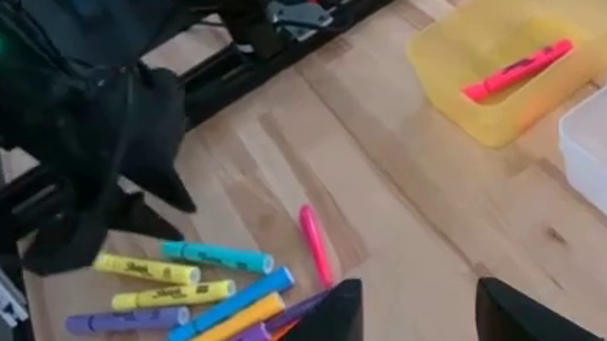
**The red marker at (503, 77) sits toward which compass direction, west or east, if this photo was taken with the camera level and looking south?**
west

**Cropping away the half of the image with the red marker at (503, 77), which half would be kept, right or left?**
left

**If you convert top-origin pixel y to y-up coordinates using y' = height - y, which has the larger y', the pink-capped marker at (307, 215) or the red marker at (503, 77)?**
the red marker

